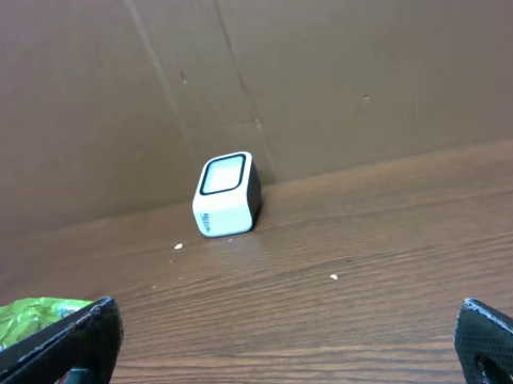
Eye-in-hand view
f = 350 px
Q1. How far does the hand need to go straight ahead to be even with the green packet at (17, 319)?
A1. 215 millimeters.

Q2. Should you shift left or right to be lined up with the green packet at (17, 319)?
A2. Left.

